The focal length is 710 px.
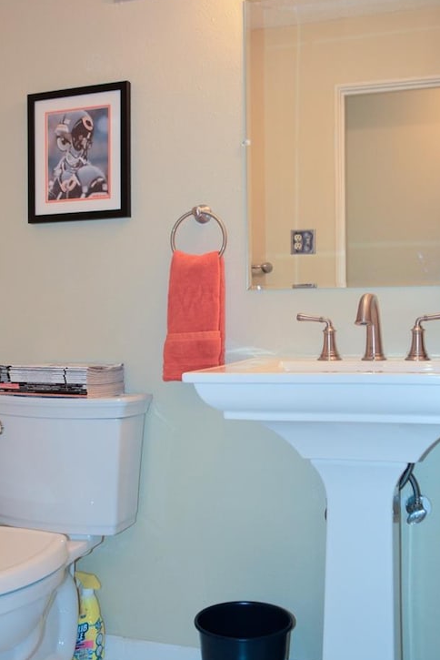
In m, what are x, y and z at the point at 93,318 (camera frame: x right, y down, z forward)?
(-0.35, -0.03, 1.96)

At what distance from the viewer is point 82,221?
1.98 m

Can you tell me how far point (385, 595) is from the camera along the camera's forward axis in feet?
4.69

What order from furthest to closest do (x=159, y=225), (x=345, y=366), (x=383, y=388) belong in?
(x=159, y=225) → (x=345, y=366) → (x=383, y=388)

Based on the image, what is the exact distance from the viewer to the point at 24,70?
205 cm

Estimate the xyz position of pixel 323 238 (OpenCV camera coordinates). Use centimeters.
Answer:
(25, -23, 176)

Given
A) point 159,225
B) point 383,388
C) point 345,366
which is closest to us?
point 383,388

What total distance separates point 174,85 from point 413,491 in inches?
47.0

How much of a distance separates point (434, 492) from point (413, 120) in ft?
2.89

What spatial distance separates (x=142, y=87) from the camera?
75.8 inches

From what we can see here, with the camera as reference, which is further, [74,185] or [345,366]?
[74,185]

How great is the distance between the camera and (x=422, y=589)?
168 cm

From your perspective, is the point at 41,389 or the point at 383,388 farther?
the point at 41,389

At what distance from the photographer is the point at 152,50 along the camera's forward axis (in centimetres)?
192

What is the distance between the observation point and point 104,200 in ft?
6.34

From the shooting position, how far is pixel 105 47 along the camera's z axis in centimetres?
196

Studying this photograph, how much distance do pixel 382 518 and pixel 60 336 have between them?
103 centimetres

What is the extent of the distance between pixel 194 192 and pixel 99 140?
0.31 m

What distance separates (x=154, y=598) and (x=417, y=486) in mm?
783

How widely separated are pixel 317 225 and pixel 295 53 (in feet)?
1.43

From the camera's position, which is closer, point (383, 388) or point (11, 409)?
point (383, 388)

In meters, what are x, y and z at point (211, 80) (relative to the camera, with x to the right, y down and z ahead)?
(-0.02, -0.64, 1.86)

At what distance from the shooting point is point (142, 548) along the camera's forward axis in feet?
6.24
